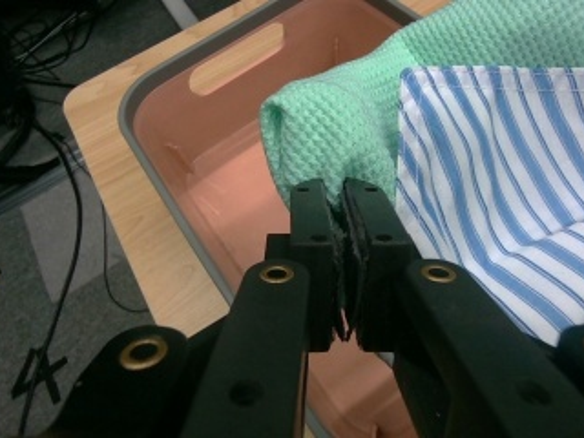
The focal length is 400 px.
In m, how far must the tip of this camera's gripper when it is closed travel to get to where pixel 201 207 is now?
0.217

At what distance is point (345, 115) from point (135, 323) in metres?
1.009

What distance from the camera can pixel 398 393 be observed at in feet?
0.751

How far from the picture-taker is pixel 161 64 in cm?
26.6

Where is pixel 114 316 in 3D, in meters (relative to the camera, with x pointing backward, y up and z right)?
(-1.002, -0.245, -0.444)

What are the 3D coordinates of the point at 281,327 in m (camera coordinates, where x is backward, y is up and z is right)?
(-0.061, -0.017, -0.001)

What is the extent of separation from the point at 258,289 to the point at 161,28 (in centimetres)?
171.2

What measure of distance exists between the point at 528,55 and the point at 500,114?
0.080ft

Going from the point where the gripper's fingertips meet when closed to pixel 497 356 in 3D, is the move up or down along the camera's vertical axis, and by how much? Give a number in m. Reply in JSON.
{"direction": "down", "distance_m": 0.017}

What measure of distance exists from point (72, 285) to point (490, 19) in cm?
116.2

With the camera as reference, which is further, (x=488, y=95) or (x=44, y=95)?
(x=44, y=95)

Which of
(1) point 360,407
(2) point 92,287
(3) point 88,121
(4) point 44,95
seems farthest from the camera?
(4) point 44,95

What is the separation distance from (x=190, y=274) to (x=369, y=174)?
0.690 feet

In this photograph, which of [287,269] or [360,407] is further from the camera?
[360,407]

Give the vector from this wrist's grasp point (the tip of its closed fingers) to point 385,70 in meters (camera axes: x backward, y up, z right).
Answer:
(-0.010, 0.048, 0.015)

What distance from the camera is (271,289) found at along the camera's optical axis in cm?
7.0

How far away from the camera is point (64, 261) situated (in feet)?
3.605

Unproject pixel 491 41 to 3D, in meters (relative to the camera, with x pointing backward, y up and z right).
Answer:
(-0.121, 0.056, 0.063)

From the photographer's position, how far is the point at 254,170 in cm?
31.8

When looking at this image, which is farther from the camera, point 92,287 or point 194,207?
point 92,287

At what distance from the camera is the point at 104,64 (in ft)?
4.886

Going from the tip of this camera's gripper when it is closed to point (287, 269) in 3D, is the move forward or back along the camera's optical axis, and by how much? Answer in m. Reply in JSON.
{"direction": "back", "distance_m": 0.036}

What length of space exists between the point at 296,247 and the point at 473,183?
0.060 meters

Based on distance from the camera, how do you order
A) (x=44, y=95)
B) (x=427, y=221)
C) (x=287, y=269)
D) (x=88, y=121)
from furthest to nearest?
(x=44, y=95) > (x=88, y=121) > (x=427, y=221) > (x=287, y=269)

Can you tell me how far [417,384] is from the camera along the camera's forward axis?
0.232ft

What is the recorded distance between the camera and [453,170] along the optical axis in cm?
10.7

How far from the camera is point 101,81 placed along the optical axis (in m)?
0.405
